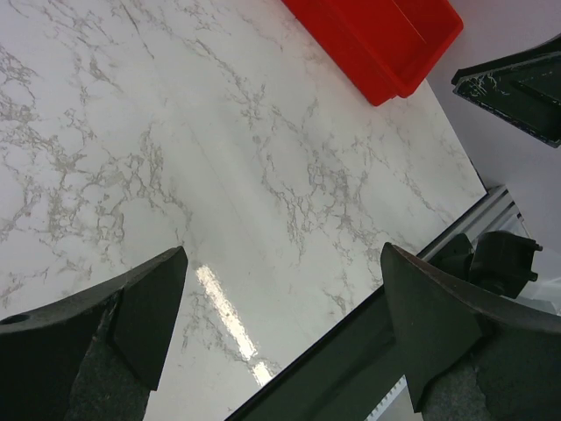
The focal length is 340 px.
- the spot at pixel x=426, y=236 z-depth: 23.5in
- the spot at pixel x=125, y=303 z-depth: 3.7in
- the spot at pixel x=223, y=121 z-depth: 18.5in
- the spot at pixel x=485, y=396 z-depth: 2.9in
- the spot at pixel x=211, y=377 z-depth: 15.3in
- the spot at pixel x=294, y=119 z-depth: 20.7in
